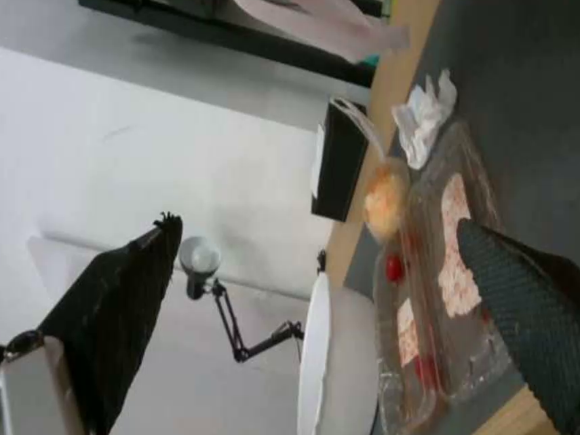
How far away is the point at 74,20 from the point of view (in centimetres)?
97.4

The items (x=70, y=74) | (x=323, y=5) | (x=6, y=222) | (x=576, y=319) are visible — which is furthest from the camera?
(x=6, y=222)

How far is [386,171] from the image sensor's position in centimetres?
49.3

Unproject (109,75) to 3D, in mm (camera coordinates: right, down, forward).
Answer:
(-478, -282, 882)

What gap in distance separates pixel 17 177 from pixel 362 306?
3.826 feet

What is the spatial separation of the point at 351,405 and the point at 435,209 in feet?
0.777

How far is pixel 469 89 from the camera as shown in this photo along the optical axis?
359 millimetres

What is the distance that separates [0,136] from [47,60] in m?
0.305

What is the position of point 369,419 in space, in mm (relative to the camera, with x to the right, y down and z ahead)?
(117, 222, 477)

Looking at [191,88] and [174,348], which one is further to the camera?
[174,348]

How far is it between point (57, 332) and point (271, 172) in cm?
93.2

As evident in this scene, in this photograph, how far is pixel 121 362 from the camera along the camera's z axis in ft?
0.285

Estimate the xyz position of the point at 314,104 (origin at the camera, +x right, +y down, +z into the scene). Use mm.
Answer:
(75, -257, 1010)

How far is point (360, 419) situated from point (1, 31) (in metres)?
1.123

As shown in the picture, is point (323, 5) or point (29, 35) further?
point (29, 35)

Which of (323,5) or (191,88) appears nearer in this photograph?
(323,5)

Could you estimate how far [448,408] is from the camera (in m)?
0.313

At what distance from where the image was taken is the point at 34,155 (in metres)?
1.035

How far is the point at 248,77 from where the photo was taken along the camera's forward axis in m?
1.008

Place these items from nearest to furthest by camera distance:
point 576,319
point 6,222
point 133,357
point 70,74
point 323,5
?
1. point 576,319
2. point 133,357
3. point 323,5
4. point 70,74
5. point 6,222

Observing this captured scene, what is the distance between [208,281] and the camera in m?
1.030

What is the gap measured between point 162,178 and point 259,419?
79.4 centimetres

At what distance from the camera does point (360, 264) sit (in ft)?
2.240
